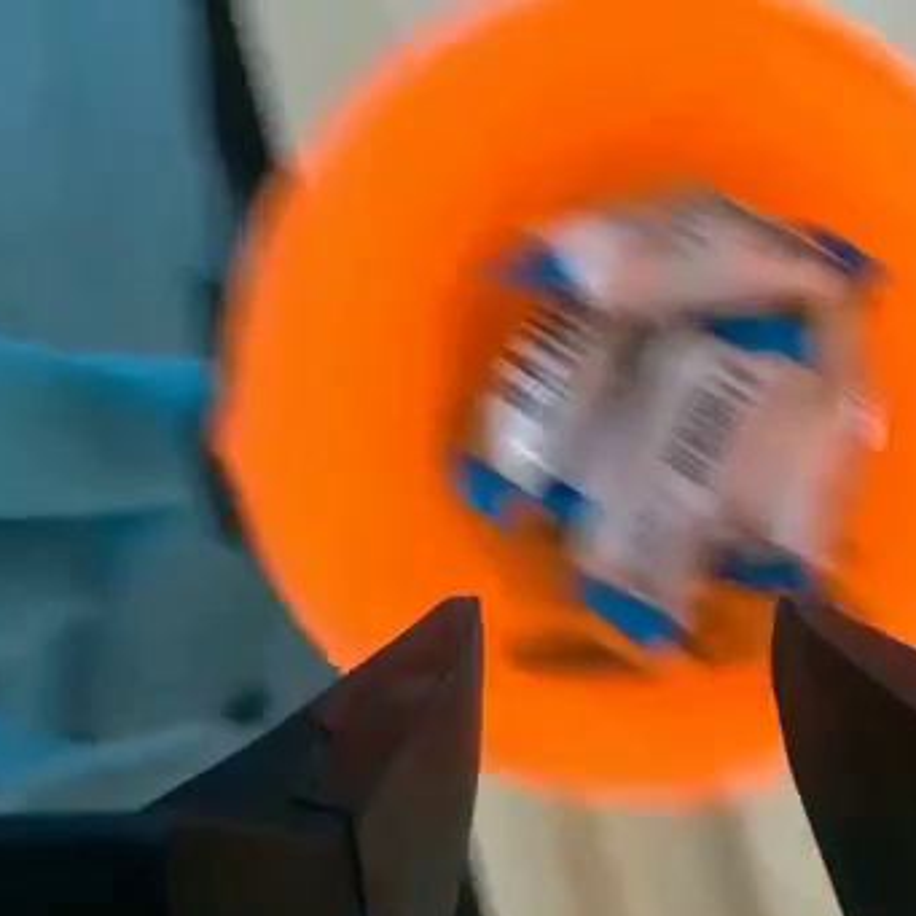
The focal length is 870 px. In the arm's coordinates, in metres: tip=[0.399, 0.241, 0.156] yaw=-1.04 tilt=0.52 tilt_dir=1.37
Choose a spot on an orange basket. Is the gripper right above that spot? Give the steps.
Orange basket: pixel (355, 323)
Going straight down, the gripper lands at: (809, 535)
Offset right in the picture: about -0.086 m
Offset up in the picture: about 0.053 m
Picture right, in the arm's axes = (cos(yaw), sin(yaw)) = (cos(-1.04), sin(-1.04)) = (0.506, -0.862)
Picture up, in the arm's axes = (-sin(yaw), cos(yaw)) = (0.862, 0.506)
Move = offset right * picture right + offset up * picture up = -0.086 * (0.506, -0.862) + 0.053 * (0.862, 0.506) = (0.002, 0.101) m
Goal = tip + move = (0.399, 0.241) + (0.002, 0.101) = (0.401, 0.342) m
Length of the move = sqrt(0.002^2 + 0.101^2) = 0.101 m
Lined up (within 0.02 m)? 0.101 >= 0.02, so no
